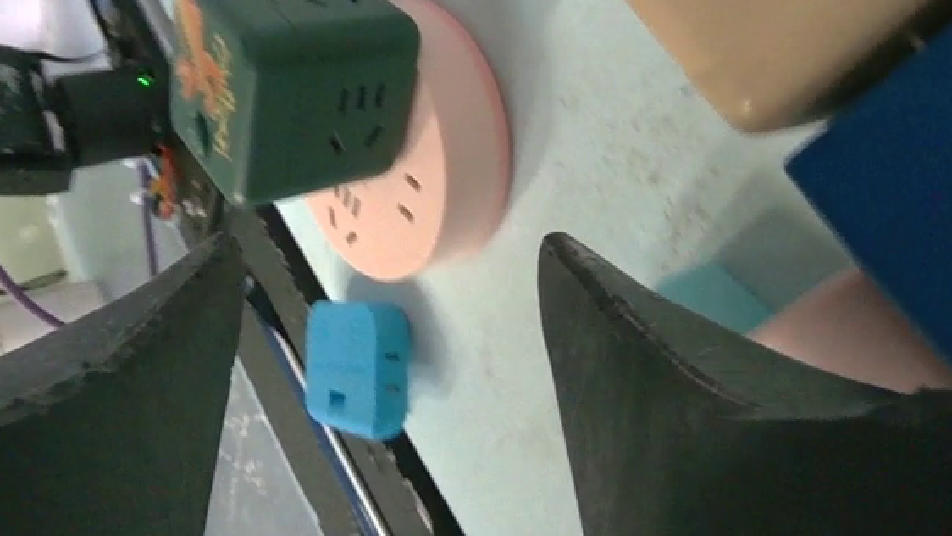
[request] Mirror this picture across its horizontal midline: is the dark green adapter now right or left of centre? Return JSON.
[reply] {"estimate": "left"}
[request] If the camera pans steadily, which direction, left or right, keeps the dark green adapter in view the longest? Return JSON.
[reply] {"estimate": "left"}
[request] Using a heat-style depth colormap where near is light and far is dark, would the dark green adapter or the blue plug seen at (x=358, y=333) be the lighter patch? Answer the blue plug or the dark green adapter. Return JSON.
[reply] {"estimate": "the dark green adapter"}
